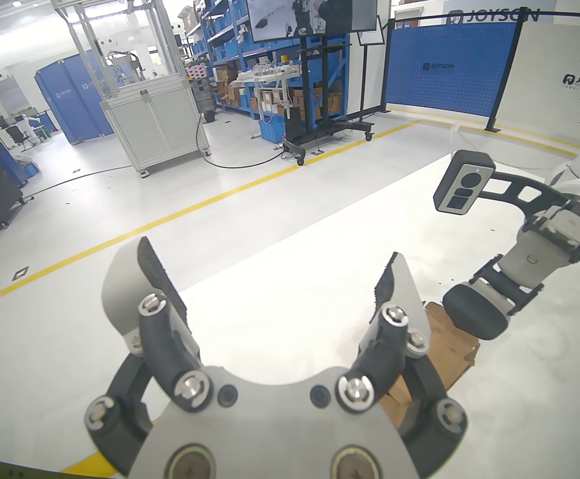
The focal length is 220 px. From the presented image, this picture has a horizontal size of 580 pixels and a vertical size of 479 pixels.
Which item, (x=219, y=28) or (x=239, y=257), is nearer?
(x=239, y=257)

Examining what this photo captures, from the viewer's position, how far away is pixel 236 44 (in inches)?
138.71

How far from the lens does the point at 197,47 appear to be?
5.009 meters

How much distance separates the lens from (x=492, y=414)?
0.736ft

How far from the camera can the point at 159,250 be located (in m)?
1.519

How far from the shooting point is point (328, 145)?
8.315ft

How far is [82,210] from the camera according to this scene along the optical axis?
2.184 m

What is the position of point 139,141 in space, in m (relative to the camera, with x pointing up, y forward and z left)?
(1.207, 2.487, 1.629)

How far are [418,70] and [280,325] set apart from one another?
3775 millimetres

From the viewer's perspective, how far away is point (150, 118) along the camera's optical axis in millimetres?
2435

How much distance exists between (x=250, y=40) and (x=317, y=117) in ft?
6.156

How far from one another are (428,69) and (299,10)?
1.952 meters

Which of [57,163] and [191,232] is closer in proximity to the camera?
[191,232]

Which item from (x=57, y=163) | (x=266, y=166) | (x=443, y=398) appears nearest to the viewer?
(x=443, y=398)

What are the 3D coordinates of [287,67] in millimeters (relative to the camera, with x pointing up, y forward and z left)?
(1903, 2269, -108)

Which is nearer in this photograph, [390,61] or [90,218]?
[90,218]

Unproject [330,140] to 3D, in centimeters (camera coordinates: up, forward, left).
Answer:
(127.8, 266.1, -66.4)

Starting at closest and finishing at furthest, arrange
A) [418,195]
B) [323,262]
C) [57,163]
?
1. [323,262]
2. [418,195]
3. [57,163]

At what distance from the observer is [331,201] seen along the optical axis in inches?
65.64

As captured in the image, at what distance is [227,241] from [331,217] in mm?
1074

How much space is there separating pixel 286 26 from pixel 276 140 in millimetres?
1212

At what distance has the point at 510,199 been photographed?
22.9cm

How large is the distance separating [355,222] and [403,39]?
3656mm
